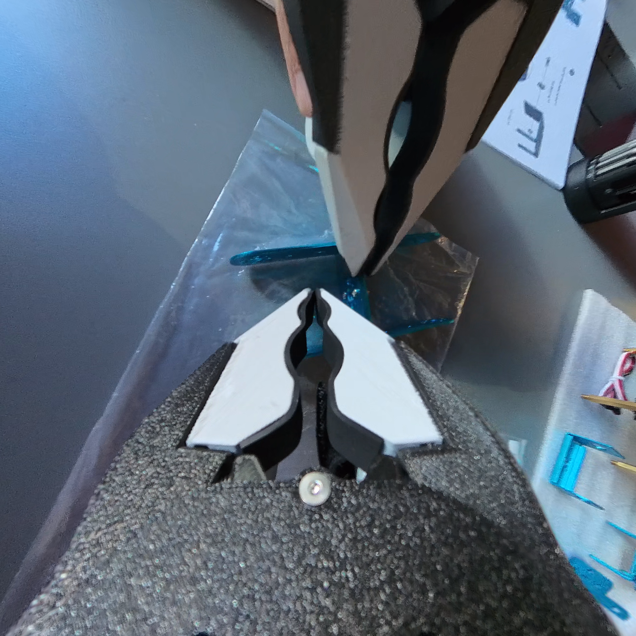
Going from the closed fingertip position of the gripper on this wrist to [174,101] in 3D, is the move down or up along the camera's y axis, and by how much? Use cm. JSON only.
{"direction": "up", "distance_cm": 9.9}

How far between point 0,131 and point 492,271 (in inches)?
11.58

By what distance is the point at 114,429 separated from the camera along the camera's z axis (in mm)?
129

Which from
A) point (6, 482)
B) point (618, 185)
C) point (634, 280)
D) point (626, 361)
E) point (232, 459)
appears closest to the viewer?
point (232, 459)

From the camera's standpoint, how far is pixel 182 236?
141 millimetres

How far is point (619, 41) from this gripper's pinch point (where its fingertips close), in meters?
0.41

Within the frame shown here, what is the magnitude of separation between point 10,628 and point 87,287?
151 millimetres

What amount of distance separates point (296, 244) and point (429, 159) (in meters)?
0.08

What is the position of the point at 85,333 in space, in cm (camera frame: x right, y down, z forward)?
(-11.1, 0.7, 12.7)

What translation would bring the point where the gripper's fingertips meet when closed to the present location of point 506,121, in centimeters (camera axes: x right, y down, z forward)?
(15.1, -14.2, 6.1)

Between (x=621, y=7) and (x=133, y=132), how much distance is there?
0.46 meters

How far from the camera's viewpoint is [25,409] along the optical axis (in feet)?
0.39

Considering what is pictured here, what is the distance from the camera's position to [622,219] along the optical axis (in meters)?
0.26

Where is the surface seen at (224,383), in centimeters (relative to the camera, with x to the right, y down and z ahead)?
(-2.8, 1.9, 7.9)

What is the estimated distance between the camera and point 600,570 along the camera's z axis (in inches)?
8.85

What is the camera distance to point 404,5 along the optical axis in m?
0.07

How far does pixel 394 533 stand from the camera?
0.149 feet

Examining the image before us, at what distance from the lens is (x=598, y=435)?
0.23 m

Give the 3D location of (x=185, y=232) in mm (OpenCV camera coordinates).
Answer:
(-70, -45, 141)

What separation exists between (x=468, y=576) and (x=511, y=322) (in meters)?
0.22

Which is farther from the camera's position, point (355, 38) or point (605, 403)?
point (605, 403)

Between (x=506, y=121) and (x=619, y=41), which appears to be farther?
(x=619, y=41)

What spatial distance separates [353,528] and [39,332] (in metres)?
0.16

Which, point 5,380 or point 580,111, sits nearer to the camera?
point 5,380

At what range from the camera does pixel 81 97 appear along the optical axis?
12.9 cm

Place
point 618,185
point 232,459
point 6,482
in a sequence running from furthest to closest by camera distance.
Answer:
point 618,185, point 6,482, point 232,459

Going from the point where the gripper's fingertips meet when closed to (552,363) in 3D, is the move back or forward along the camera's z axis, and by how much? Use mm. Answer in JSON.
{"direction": "forward", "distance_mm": 70}
